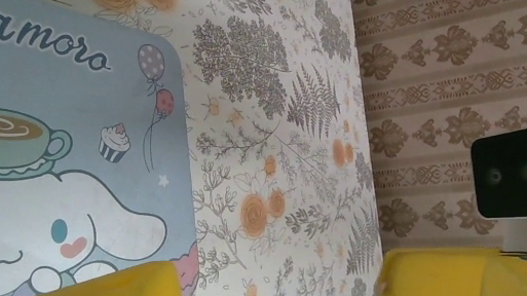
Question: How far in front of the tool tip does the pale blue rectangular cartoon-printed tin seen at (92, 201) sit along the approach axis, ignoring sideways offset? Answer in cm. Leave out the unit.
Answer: 5

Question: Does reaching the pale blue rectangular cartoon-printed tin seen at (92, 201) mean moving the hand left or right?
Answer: left

